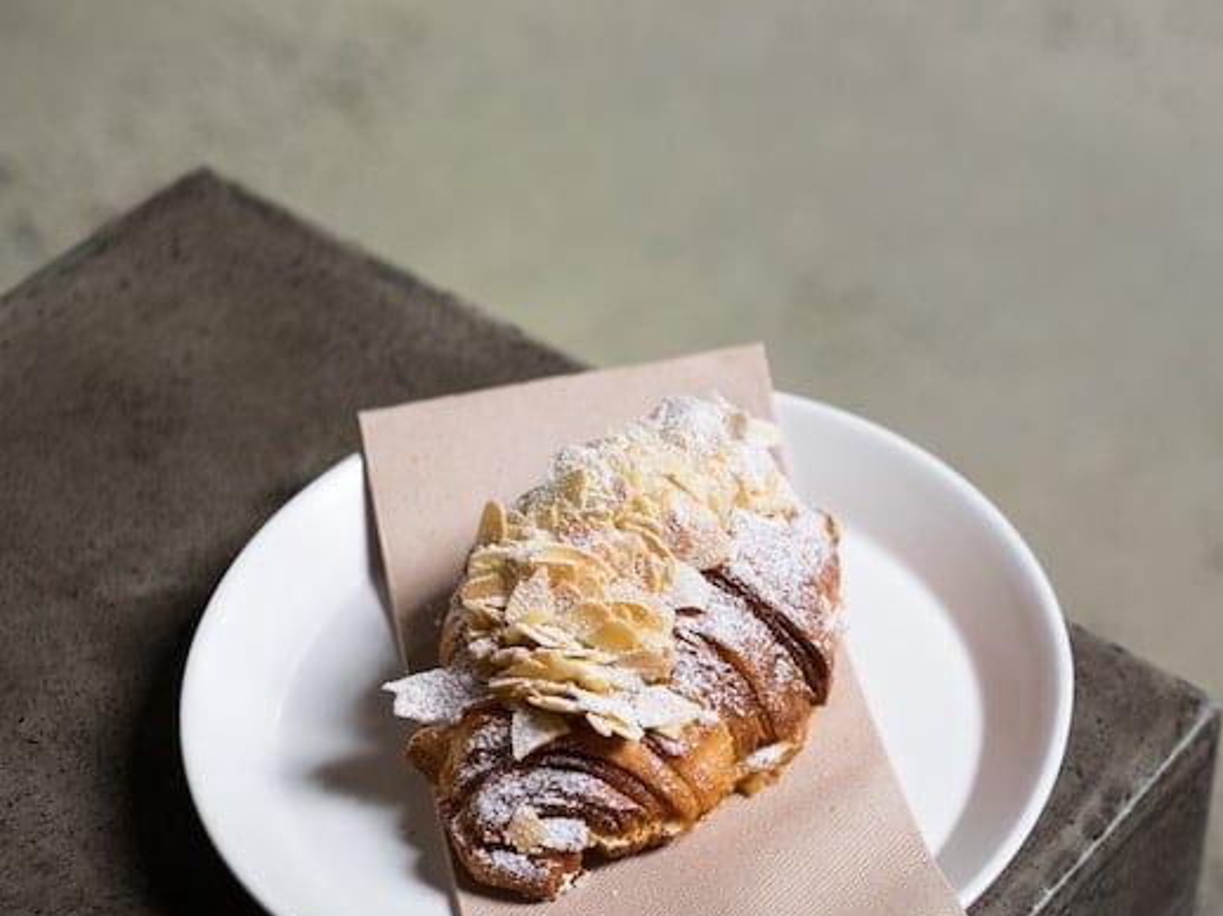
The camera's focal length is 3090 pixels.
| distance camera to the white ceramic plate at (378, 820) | 69 cm |
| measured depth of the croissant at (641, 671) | 68 cm |
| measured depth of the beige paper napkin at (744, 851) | 69 cm |
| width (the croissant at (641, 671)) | 8 cm |
